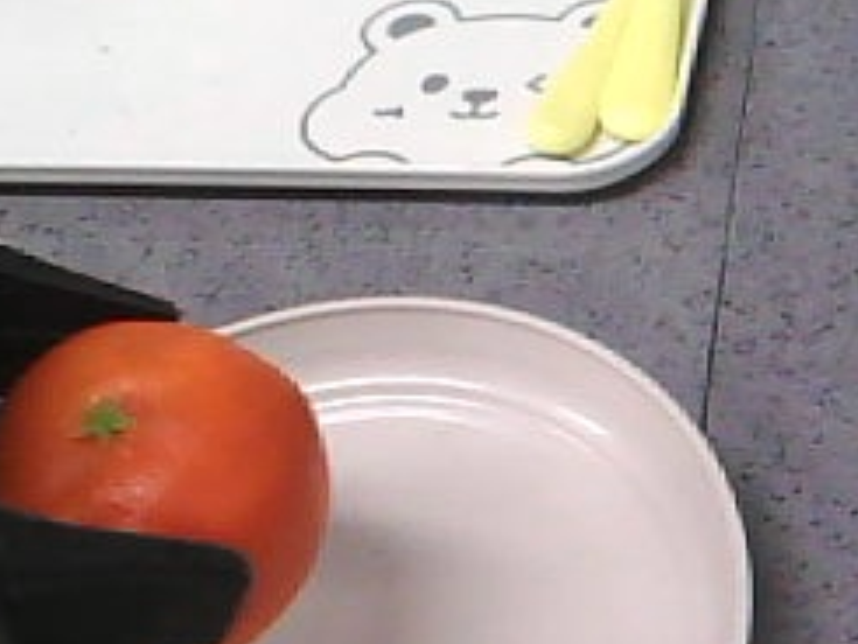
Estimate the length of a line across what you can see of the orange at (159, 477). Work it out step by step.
Real size: about 7.0 cm
Endpoints: (67, 338), (265, 635)
Size in the image = sqrt((265 - 67)^2 + (635 - 338)^2) = 357 px
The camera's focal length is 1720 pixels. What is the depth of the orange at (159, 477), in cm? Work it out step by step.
Distance = focal length * real size / size in the image = 1720 * 7.0 / 357 = 33.7 cm
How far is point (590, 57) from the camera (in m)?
0.557
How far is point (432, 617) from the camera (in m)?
0.401
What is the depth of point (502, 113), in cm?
55.1
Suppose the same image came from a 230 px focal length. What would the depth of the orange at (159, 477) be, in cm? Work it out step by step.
Distance = focal length * real size / size in the image = 230 * 7.0 / 357 = 4.5 cm
